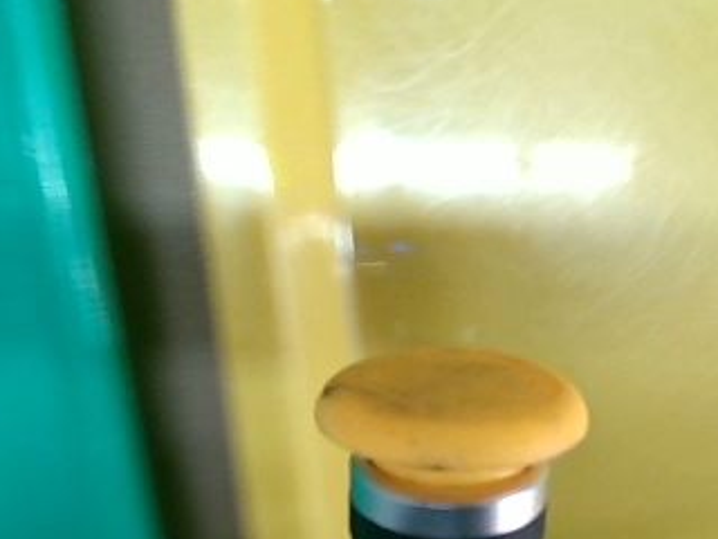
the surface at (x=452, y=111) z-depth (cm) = 20
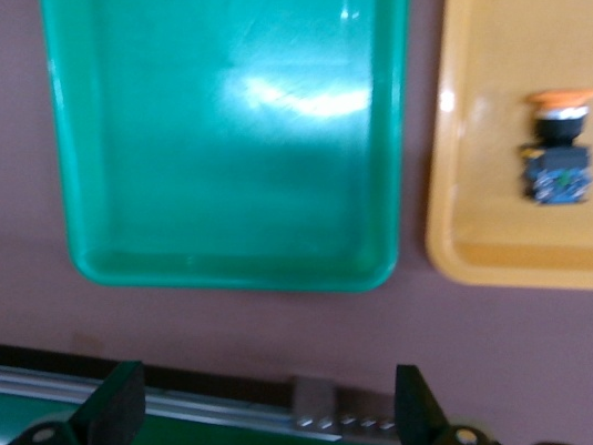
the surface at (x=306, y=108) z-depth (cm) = 32
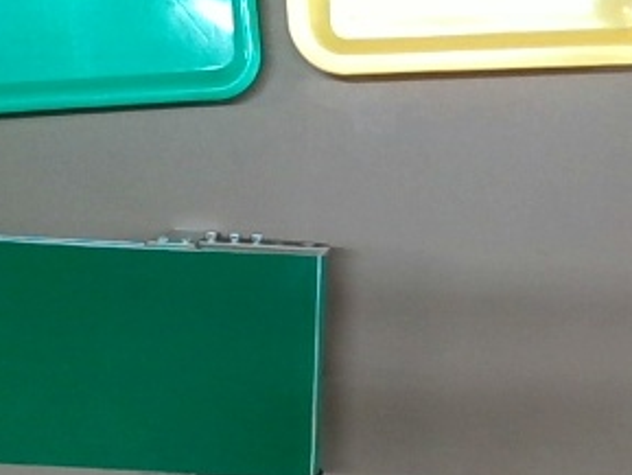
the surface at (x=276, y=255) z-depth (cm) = 55
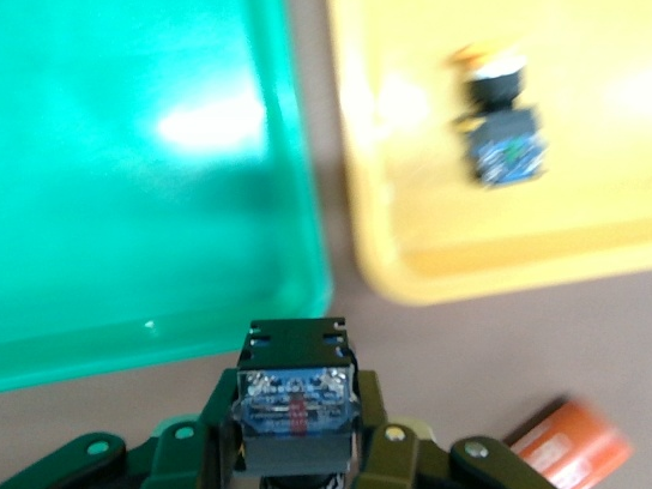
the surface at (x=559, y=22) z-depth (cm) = 27
